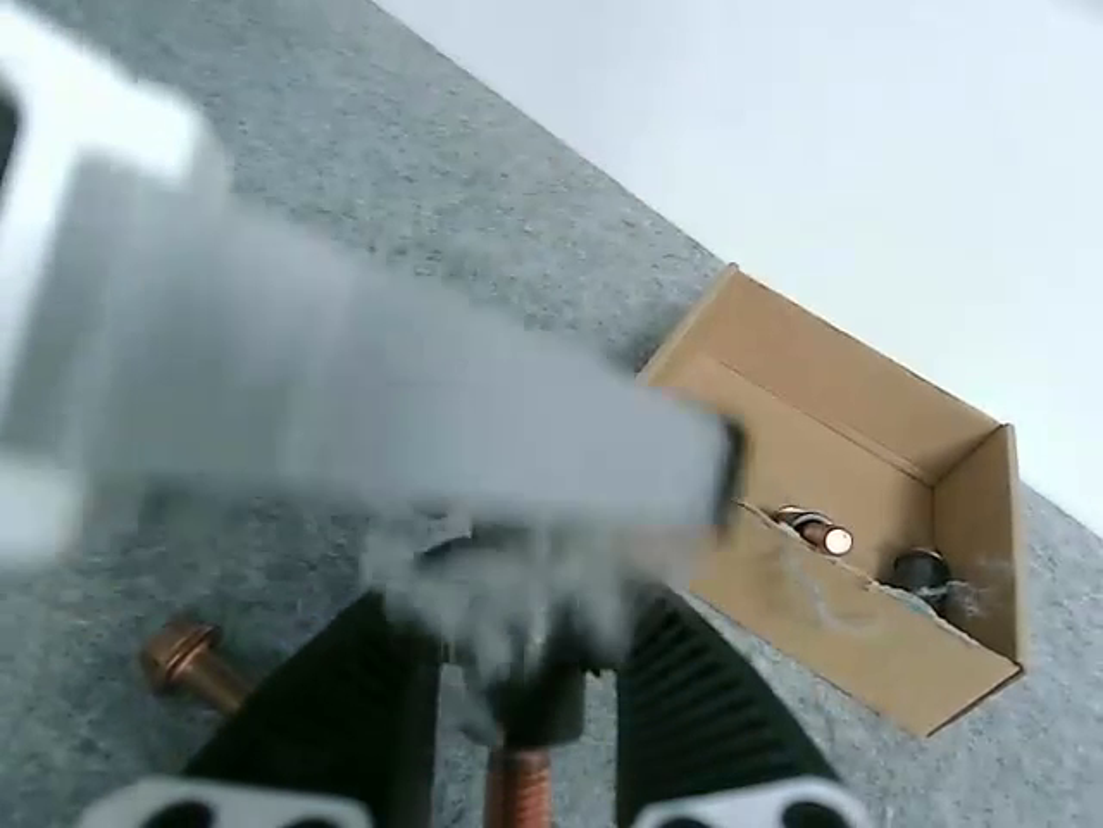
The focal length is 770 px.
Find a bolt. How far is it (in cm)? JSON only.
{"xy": [178, 656], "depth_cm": 18.9}
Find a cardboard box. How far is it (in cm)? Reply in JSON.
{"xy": [855, 440], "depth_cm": 38.5}
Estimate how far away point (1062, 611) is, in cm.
35.3
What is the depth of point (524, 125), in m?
0.533
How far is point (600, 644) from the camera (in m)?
0.104
